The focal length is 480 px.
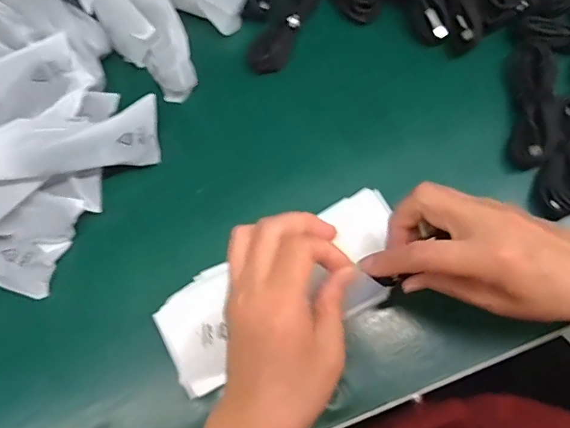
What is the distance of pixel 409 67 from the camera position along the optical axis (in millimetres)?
466

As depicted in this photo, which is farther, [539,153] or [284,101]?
[284,101]

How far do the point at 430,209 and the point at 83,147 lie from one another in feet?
0.902

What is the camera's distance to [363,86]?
481mm

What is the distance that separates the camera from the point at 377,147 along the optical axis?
49.8 centimetres

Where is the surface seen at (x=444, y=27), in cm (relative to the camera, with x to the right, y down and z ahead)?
(14.5, -17.0, 42.7)

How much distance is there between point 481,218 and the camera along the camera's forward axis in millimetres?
276

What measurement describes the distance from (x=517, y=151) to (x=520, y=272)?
17.3 centimetres

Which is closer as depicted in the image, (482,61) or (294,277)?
(294,277)

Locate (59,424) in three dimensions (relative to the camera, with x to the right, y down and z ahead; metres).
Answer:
(-0.177, 0.164, 0.380)

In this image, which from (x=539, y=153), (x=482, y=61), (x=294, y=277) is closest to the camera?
(x=294, y=277)

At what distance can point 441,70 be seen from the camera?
45.6 cm

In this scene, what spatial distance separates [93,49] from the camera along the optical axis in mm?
429

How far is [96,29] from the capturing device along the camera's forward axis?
43.9 cm

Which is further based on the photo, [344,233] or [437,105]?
[437,105]

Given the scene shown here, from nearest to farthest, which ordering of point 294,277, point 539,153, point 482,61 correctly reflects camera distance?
1. point 294,277
2. point 539,153
3. point 482,61

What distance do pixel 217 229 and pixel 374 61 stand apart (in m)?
0.236

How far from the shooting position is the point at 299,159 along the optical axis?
0.506 metres

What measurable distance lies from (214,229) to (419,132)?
236mm

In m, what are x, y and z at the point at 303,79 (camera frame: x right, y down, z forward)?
(0.019, -0.137, 0.478)

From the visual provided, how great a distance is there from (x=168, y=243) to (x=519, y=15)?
394mm

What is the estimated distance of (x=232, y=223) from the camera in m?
0.510

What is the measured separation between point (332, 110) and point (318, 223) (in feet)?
0.727
